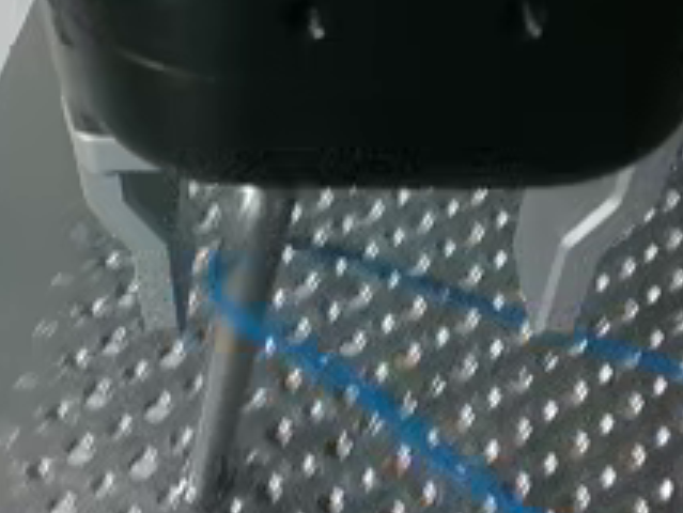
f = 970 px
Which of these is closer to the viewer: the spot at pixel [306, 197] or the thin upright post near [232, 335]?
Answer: The thin upright post near [232, 335].
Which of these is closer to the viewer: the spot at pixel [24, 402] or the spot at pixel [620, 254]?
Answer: The spot at pixel [24, 402].
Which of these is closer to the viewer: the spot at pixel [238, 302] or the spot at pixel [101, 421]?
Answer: The spot at pixel [238, 302].
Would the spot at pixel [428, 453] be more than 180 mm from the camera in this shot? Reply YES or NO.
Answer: YES.
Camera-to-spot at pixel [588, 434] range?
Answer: 342 mm.
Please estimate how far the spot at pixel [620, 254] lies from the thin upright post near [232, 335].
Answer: 218 mm.
